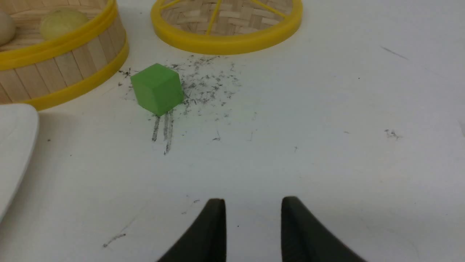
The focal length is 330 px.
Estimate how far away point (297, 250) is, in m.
0.091
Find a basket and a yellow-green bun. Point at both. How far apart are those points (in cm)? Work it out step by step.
Basket: pixel (54, 72), depth ~ 33.1 cm
Yellow-green bun: pixel (62, 22), depth ~ 36.2 cm
Offset across the image ~ 6.2 cm
Depth offset = 36.2 - 33.1 = 3.1 cm
Total distance = sqrt(offset across the image**2 + depth offset**2) = sqrt(6.2**2 + 3.1**2) = 6.9 cm
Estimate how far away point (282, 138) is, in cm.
30.2
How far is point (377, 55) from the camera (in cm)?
40.1
